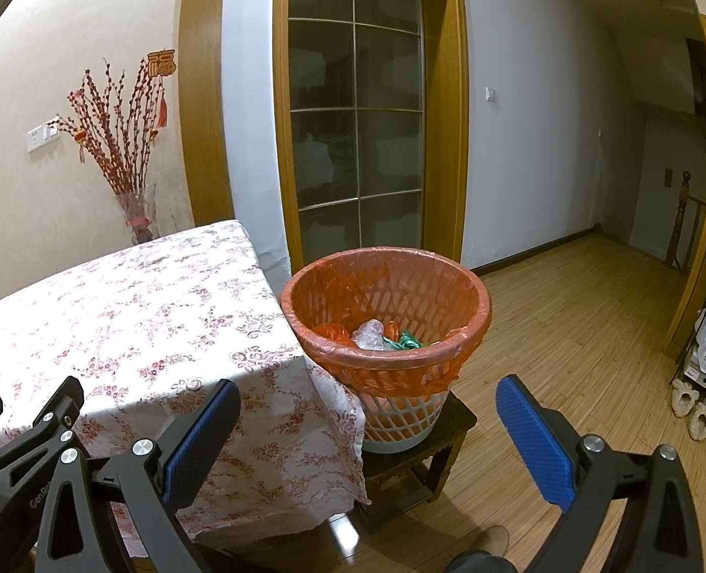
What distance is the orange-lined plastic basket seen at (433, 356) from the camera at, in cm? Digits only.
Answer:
30.1
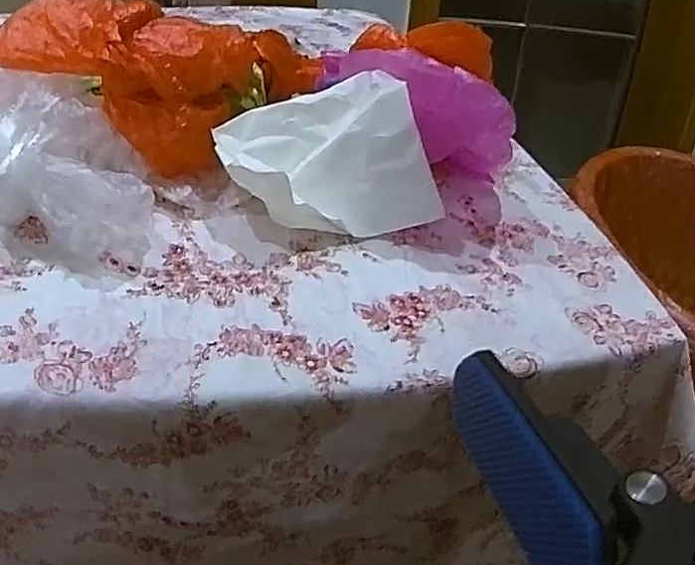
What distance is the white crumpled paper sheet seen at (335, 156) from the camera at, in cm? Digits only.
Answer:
31.5
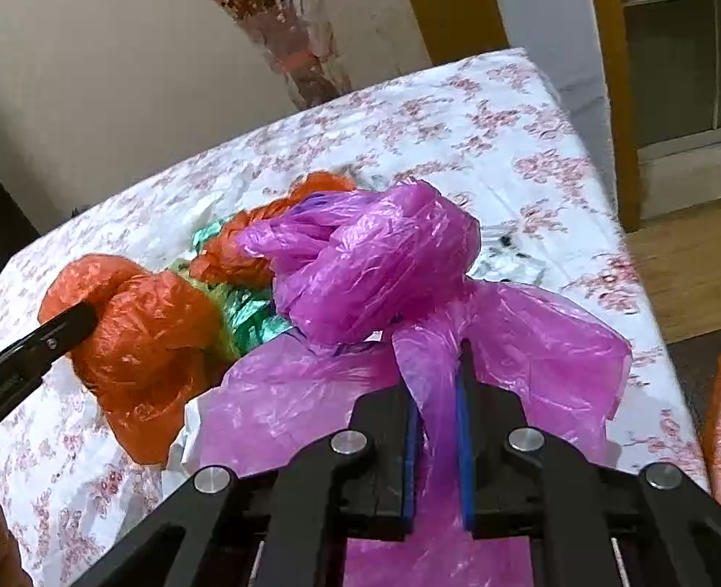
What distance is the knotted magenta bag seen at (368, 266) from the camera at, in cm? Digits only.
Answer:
11.6
